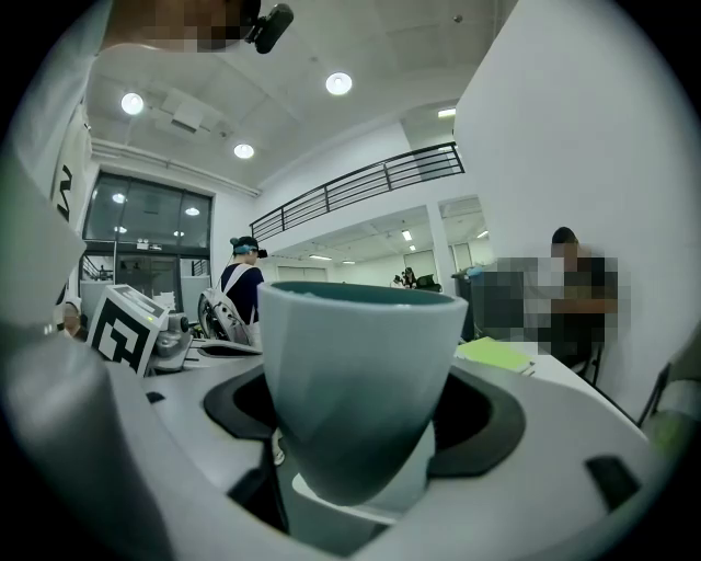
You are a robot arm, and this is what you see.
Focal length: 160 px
How far is the spot at pixel (256, 157) located from the spot at pixel (268, 241)?
A. 8.9 feet
B. 18.5 feet
A.
distance camera the spot at pixel (256, 157)
A. 13.1 feet
B. 25.4 feet
A.
Depth estimate for the spot at pixel (461, 179), please.
A. 8.0 feet
B. 13.3 feet
A.
Which is farther from the spot the photo was taken from, the spot at pixel (389, 151) or the spot at pixel (279, 168)?
A. the spot at pixel (389, 151)
B. the spot at pixel (279, 168)
B.
In this picture, how far from the camera is the spot at pixel (268, 241)?
A. 15.0 feet
B. 22.7 feet
A.
Distance of the spot at pixel (368, 164) from the lens?
A. 16.5 feet
B. 11.0 feet
B.
What's the distance from my viewpoint to the spot at pixel (437, 212)?
A. 5.3 feet
B. 8.8 feet
B.
What distance separates the spot at pixel (368, 164) from the spot at pixel (279, 168)?
A. 19.7 feet
B. 10.0 feet
B.
